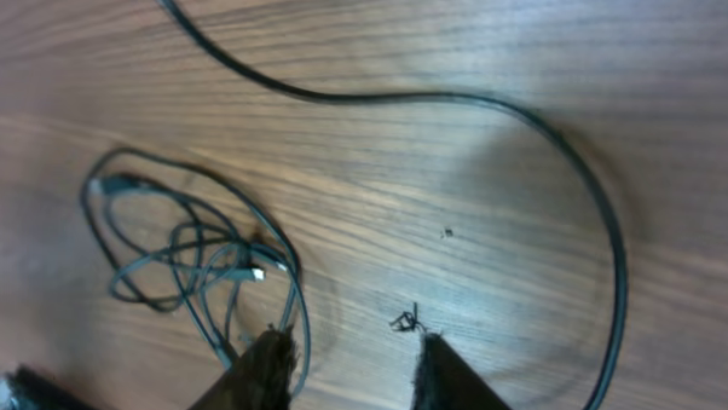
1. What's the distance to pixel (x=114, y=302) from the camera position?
15.5 in
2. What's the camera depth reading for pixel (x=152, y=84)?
10.9 in
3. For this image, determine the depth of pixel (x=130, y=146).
12.1 in
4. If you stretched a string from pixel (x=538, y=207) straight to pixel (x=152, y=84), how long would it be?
10.4 in
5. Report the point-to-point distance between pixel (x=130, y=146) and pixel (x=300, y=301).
7.2 in
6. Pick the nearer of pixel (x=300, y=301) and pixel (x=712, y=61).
Pixel (x=712, y=61)
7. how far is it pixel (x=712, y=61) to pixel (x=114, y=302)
19.1 in
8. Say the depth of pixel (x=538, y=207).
7.7 in
